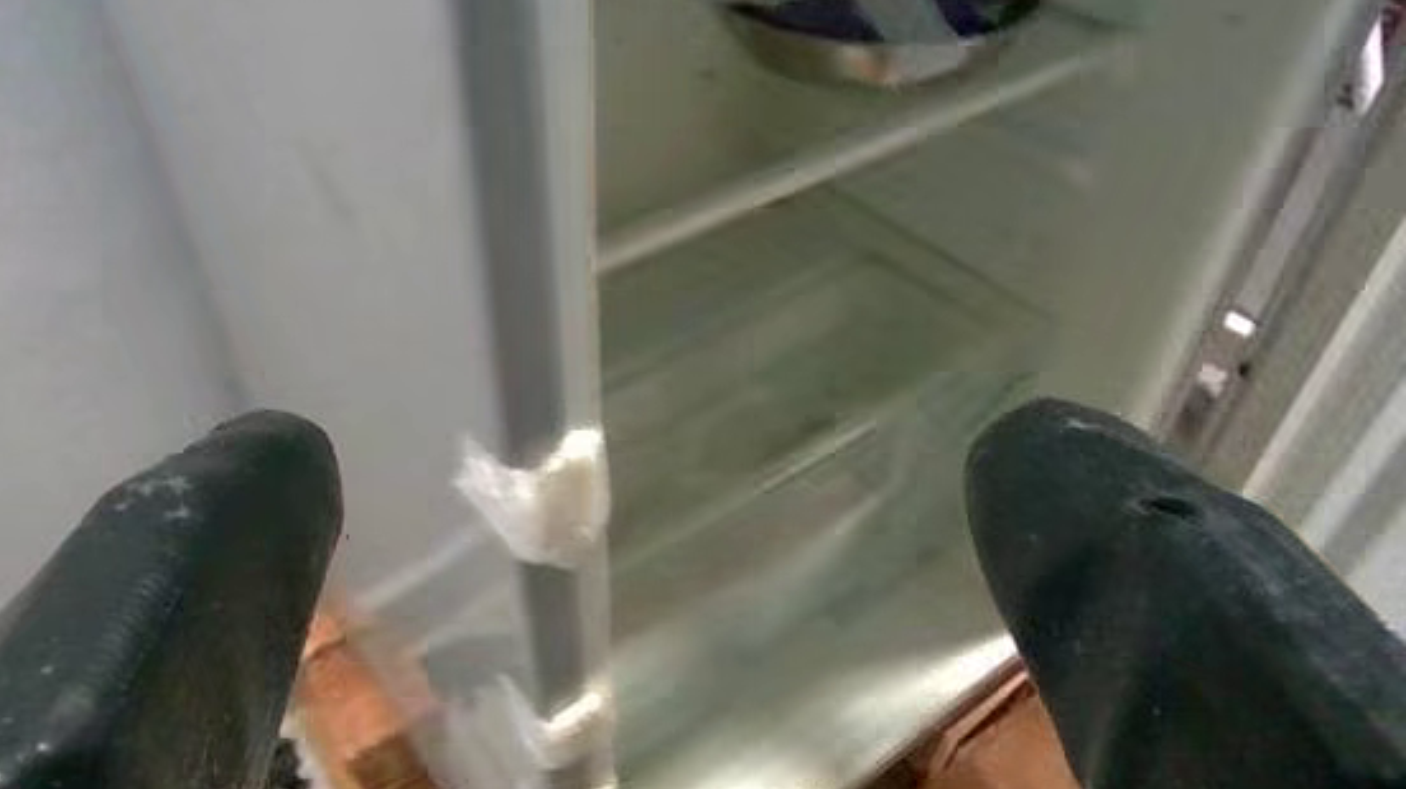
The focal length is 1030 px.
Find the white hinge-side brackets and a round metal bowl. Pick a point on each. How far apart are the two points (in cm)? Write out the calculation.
White hinge-side brackets: pixel (533, 495), depth ≈ 29.2 cm
Round metal bowl: pixel (872, 1), depth ≈ 46.1 cm
Difference in the image plane ≈ 25.3 cm
Depth difference = 46.1 - 29.2 = 16.9 cm
Total distance = √(difference in the image plane² + depth difference²) = √(25.3² + 16.9²) = 30.4 cm
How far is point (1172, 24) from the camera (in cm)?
49.1
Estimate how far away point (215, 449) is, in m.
0.09
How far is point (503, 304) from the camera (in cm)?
24.9
